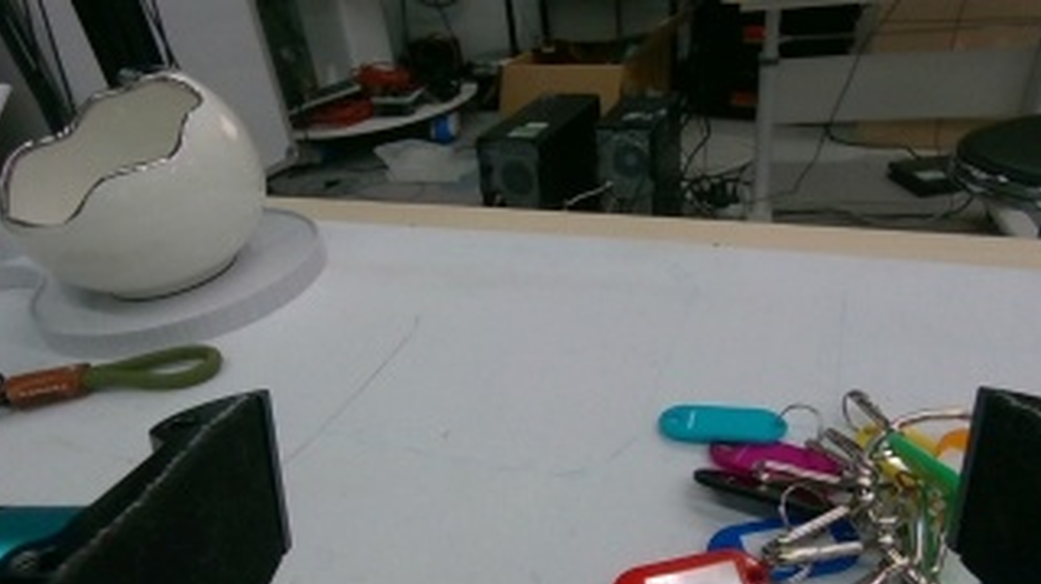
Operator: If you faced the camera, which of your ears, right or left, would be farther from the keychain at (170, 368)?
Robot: Left.
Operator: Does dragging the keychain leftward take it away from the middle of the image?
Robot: Yes.
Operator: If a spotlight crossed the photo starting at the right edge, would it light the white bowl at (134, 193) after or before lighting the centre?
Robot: After.
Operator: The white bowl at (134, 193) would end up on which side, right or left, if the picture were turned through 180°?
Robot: Right.
